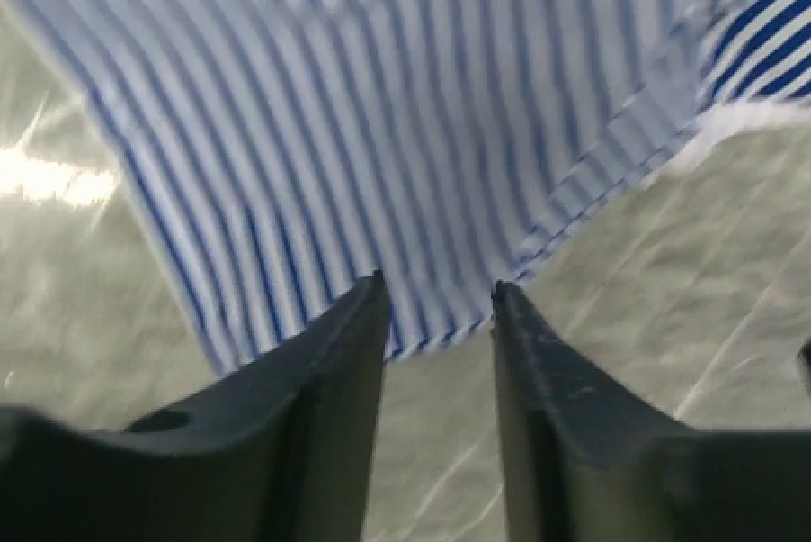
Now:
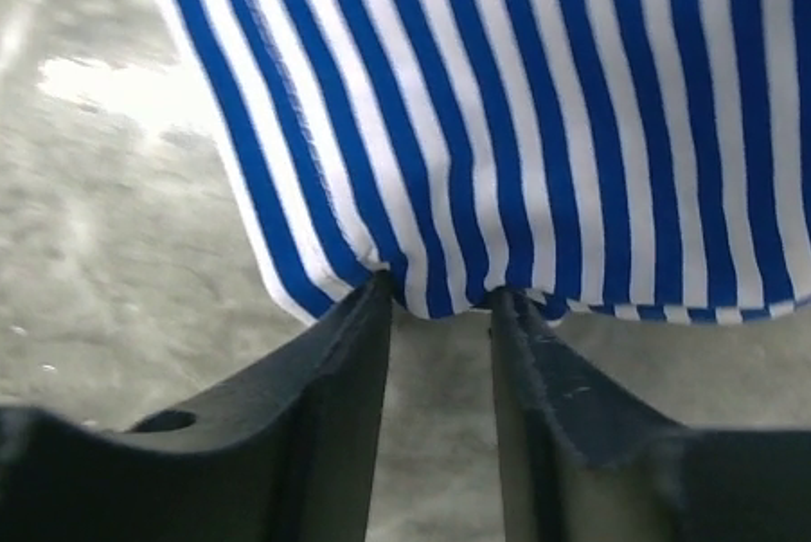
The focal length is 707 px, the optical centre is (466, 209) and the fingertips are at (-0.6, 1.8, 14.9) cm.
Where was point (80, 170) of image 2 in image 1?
[42, 247]
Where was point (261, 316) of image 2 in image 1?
[163, 331]
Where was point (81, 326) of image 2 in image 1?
[34, 350]
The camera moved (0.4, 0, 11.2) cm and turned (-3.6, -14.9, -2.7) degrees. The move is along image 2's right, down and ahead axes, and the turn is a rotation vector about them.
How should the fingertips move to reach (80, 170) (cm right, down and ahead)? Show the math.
Same point in image 1: (42, 247)
Lens distortion: small
Corrected for the turn = (42, 247) rotated by (3.6, 14.9, 2.7) degrees = (263, 187)
Disparity in x = 263 - 80 = 183 px
Pixels from centre = 263 - 466 = -203 px
Depth = (focal length * move right - pixels from centre * move ahead) / disparity = (707 * 0.4 - (-203) * 11.2) / 183 = (282.8 - (-2273.6)) / 183 = 2556.4 / 183 = 14.0 cm
Right of the camera = (x - centre x) * depth / focal length = (80 - 466) * 14.0 / 707 = -7.6 cm
Down from the camera = (y - centre y) * depth / focal length = (170 - 209) * 14.0 / 707 = -0.8 cm
Offset = (right, down, depth) - fingertips = (-7.6, -0.8, 14.0) - (-0.6, 1.8, 14.9) = (-7.0, -2.6, -0.9) cm
Would closing now pinch that exact spot? no
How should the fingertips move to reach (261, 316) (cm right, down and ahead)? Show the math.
Same point in image 1: (163, 331)
Lens distortion: small
Corrected for the turn = (163, 331) rotated by (3.6, 14.9, 2.7) degrees = (361, 269)
Disparity in x = 361 - 261 = 100 px
Pixels from centre = 361 - 466 = -105 px
Depth = (focal length * move right - pixels from centre * move ahead) / disparity = (707 * 0.4 - (-105) * 11.2) / 100 = (282.8 - (-1176)) / 100 = 1458.8 / 100 = 14.6 cm
Right of the camera = (x - centre x) * depth / focal length = (261 - 466) * 14.6 / 707 = -4.2 cm
Down from the camera = (y - centre y) * depth / focal length = (316 - 209) * 14.6 / 707 = 2.2 cm
Offset = (right, down, depth) - fingertips = (-4.2, 2.2, 14.6) - (-0.6, 1.8, 14.9) = (-3.6, 0.4, -0.3) cm
Would closing now pinch that exact spot? maybe
